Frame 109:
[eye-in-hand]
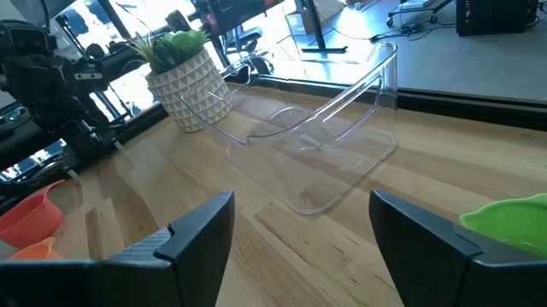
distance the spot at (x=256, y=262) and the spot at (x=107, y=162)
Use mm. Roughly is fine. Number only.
497
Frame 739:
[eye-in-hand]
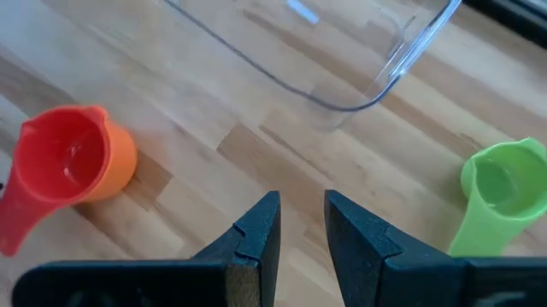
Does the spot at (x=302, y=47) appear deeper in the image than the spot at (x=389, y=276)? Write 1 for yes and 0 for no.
1
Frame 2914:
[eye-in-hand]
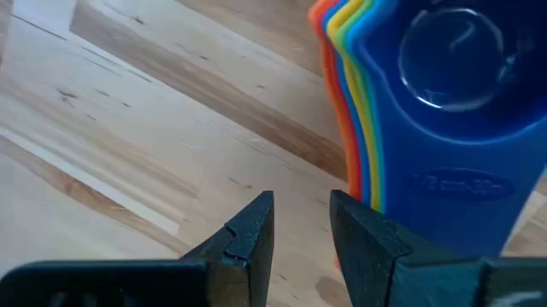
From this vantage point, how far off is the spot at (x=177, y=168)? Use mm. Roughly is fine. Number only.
172
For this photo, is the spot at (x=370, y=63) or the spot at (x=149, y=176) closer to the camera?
spot at (x=370, y=63)
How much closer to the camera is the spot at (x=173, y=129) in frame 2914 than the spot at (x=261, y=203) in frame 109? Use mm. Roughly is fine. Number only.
151
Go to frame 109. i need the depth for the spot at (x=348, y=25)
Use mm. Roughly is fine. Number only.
3870
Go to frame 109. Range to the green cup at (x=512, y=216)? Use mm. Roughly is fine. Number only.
180
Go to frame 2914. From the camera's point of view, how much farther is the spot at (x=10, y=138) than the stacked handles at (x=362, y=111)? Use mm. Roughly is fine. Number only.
103
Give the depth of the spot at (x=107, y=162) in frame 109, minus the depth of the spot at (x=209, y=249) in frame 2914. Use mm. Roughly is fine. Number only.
535
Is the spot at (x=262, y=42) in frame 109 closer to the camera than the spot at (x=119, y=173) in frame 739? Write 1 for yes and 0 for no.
0
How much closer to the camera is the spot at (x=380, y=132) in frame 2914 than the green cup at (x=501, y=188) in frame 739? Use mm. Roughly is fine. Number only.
173
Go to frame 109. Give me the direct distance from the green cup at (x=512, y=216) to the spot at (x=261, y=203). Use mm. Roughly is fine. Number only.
223
